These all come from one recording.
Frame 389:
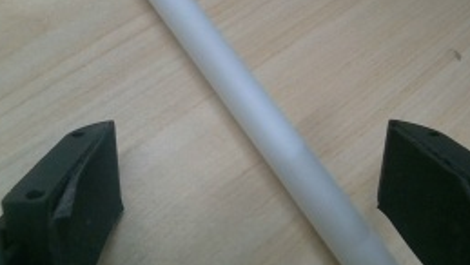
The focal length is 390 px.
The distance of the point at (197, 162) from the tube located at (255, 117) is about 22 mm.
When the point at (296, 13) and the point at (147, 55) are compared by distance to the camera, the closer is the point at (147, 55).
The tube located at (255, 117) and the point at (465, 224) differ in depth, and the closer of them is the point at (465, 224).
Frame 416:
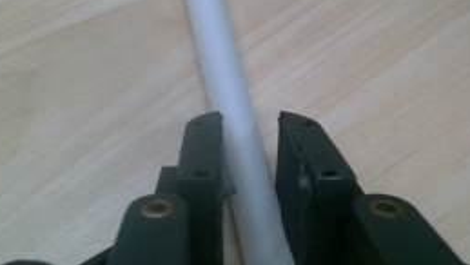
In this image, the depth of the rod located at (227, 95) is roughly 101 mm.
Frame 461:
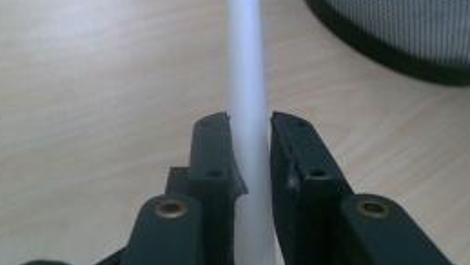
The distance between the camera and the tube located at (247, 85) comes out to 110 mm.
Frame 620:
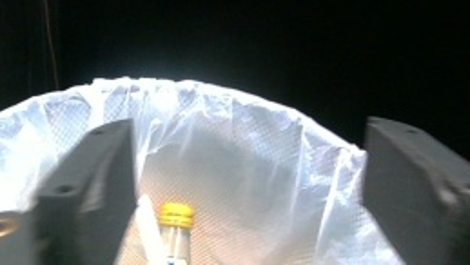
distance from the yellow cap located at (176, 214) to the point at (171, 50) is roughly 1056 mm
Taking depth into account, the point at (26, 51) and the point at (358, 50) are 1118 mm apart.
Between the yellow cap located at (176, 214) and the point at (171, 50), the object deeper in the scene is the point at (171, 50).
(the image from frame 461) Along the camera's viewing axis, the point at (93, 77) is 209 mm out.
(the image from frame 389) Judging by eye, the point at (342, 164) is 126 mm from the camera.
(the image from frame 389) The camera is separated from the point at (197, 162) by 115 mm.
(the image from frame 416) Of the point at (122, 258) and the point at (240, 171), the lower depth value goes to the point at (122, 258).
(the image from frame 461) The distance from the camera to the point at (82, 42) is 224 mm.
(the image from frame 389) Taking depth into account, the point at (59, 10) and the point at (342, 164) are 104 mm apart.
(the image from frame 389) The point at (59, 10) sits 123 mm from the camera.
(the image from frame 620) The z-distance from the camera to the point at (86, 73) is 1462 mm.
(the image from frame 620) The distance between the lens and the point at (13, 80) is 1363 mm.
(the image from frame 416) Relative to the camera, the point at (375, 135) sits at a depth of 123 mm.
